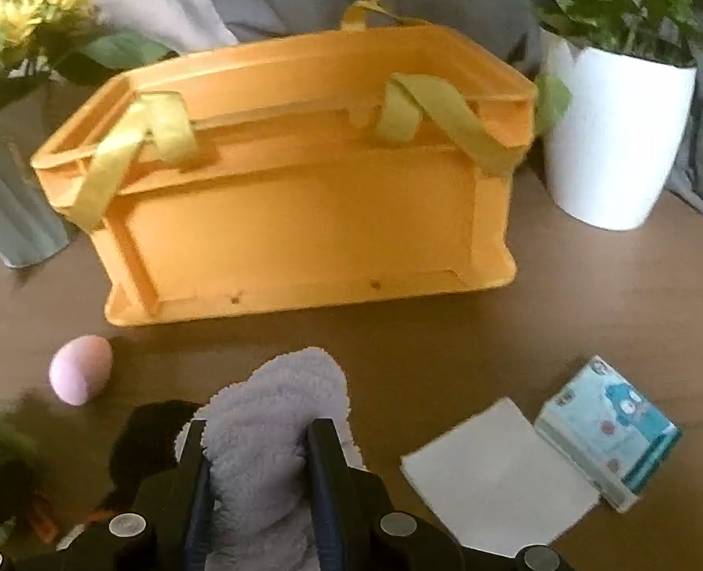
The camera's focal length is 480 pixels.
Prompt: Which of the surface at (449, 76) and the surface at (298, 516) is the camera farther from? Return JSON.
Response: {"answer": "surface at (449, 76)"}

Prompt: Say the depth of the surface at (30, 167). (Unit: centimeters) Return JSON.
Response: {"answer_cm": 32.6}

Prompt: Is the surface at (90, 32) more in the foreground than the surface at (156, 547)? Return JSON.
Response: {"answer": false}

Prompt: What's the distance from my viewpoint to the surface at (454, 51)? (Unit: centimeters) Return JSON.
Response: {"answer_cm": 31.8}

